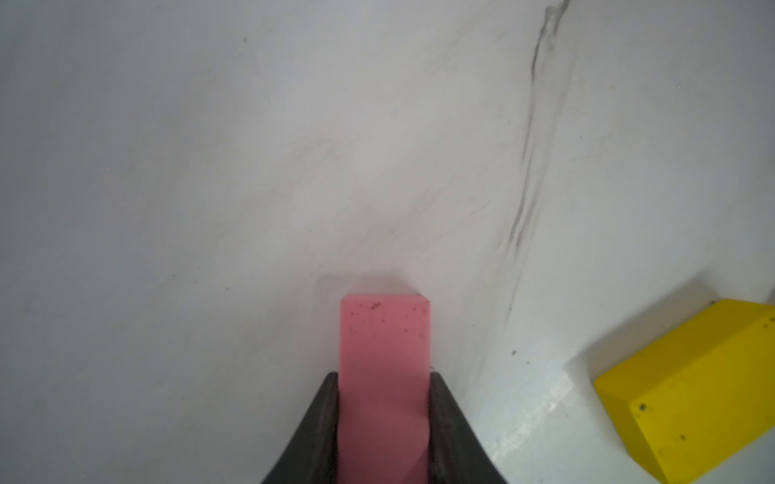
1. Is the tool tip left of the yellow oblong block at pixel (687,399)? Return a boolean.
true
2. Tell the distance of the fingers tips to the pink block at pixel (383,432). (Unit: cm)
1.3 cm
